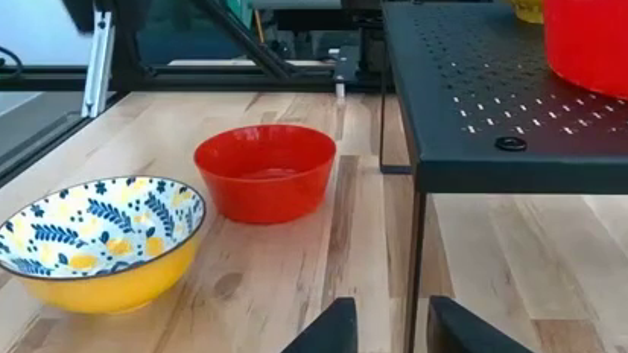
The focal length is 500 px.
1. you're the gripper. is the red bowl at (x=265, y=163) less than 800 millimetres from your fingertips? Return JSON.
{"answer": true}
